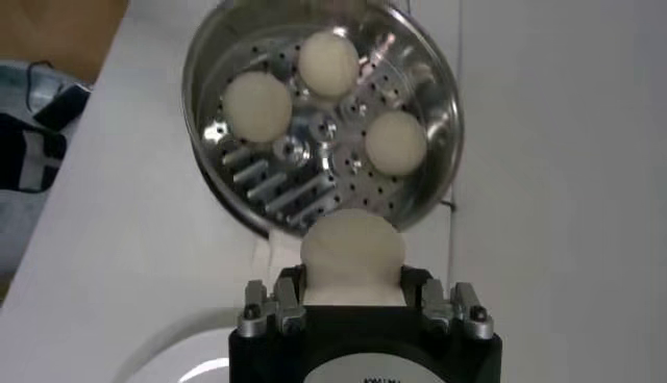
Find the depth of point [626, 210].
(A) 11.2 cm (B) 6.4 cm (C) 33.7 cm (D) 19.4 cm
(C) 33.7 cm
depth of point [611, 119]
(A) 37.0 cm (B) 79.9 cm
(A) 37.0 cm
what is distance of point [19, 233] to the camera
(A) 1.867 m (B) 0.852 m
(B) 0.852 m
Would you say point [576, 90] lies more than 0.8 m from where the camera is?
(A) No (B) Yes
(A) No
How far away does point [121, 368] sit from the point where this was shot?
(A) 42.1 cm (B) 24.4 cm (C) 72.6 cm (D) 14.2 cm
(A) 42.1 cm
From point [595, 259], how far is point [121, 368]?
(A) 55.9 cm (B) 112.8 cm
(A) 55.9 cm
